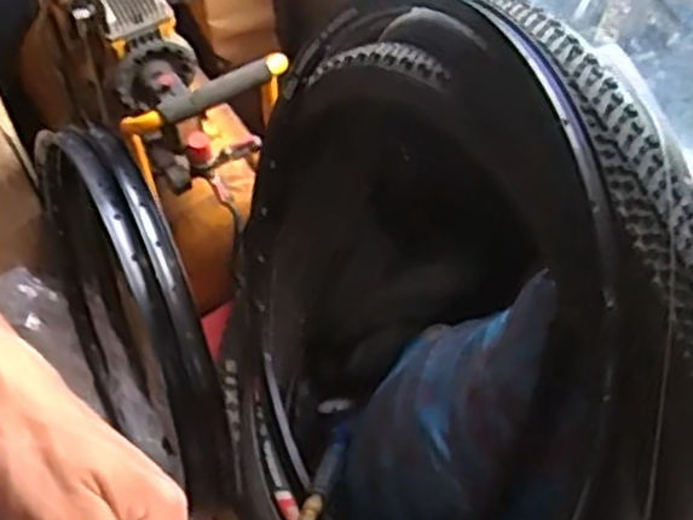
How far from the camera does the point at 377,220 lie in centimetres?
121.8

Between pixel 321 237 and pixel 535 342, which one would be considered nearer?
pixel 535 342

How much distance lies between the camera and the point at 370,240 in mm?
1236

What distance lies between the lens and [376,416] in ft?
3.35

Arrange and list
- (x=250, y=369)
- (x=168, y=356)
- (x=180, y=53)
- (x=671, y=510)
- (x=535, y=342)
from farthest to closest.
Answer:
(x=180, y=53) > (x=250, y=369) > (x=168, y=356) > (x=535, y=342) > (x=671, y=510)

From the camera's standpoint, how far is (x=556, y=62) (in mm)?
651

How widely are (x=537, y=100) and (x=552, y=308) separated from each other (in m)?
0.20

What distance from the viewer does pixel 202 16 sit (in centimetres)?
141.3

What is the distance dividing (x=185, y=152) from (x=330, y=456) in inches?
18.58

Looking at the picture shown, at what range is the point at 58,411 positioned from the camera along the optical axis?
1.118ft

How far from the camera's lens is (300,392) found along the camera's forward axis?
119.4 centimetres

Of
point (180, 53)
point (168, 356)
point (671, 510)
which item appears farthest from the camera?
point (180, 53)

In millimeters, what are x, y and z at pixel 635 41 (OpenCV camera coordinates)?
(328, -247, 941)

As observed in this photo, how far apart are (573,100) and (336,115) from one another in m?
0.35

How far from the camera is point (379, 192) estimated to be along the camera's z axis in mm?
1193

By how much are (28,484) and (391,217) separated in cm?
92.2

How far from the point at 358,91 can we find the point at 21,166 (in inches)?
25.00

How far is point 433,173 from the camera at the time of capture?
1148 mm

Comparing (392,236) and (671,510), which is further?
(392,236)

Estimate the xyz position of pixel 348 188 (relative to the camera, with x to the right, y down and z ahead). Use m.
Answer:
(0.003, -0.105, 1.205)

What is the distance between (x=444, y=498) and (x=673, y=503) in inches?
11.84

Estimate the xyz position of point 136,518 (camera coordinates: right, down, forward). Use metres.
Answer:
(-0.084, 0.104, 0.324)

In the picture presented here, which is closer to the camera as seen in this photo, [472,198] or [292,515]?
[292,515]
